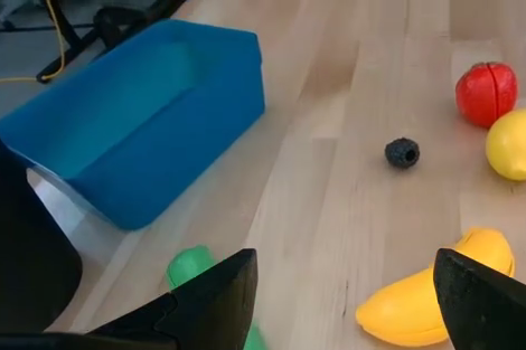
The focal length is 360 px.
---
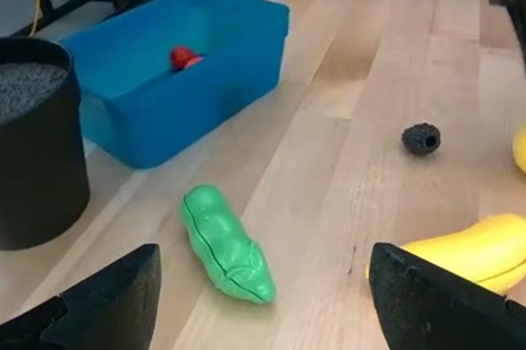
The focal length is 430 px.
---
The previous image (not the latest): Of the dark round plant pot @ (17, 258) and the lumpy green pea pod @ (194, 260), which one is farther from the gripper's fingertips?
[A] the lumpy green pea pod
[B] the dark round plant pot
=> [B] the dark round plant pot
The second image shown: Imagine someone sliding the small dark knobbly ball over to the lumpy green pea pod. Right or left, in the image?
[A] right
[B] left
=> [B] left
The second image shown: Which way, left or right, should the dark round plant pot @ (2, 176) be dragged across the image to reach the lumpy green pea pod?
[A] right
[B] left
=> [A] right
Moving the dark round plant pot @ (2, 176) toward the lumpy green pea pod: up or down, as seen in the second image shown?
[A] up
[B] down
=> [B] down
